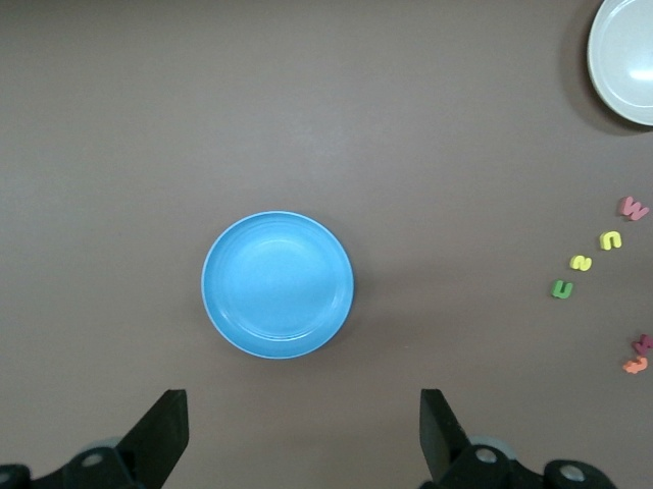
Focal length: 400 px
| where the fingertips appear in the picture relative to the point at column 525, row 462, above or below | above |
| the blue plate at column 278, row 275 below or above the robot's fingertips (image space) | above |
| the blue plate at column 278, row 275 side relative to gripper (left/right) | left |
